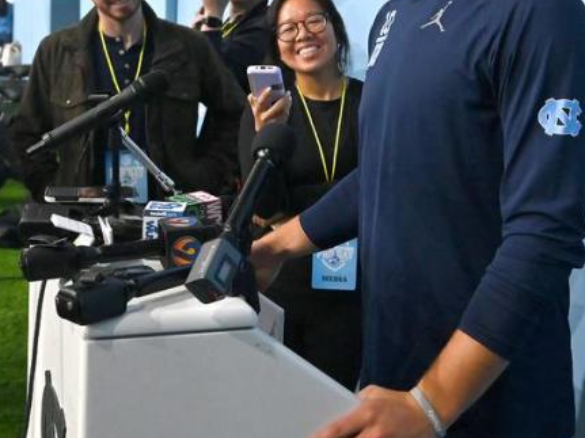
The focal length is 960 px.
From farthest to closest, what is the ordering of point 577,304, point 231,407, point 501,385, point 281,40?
point 281,40, point 577,304, point 501,385, point 231,407

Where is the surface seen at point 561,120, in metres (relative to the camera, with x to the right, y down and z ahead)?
(0.29, -0.11, 1.06)

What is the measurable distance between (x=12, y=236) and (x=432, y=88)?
14.4 feet

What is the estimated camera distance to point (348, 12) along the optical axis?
10.2ft

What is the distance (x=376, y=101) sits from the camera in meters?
1.28

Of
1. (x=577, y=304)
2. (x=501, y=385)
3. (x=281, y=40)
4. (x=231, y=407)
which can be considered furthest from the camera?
(x=281, y=40)

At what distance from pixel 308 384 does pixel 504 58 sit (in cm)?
43

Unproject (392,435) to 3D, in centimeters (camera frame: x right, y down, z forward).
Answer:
(10, 23, 104)

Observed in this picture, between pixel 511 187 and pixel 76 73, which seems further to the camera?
pixel 76 73

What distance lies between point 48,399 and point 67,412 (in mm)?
250

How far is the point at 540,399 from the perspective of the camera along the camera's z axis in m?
1.27

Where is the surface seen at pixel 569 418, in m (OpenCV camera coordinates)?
(0.36, 0.26, 1.31)

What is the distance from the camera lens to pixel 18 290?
182 inches

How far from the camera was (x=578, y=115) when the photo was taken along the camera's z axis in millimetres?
1066

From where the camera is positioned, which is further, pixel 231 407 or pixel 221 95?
pixel 221 95

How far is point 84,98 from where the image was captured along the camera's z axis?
7.96 feet

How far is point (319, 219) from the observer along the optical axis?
1.46 metres

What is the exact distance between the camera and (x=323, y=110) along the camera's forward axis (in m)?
2.41

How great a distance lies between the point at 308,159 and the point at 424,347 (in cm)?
112

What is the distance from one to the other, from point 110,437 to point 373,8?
2.15 meters

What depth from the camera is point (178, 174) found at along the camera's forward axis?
2.55m

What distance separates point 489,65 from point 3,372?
9.61ft

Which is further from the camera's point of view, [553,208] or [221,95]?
[221,95]
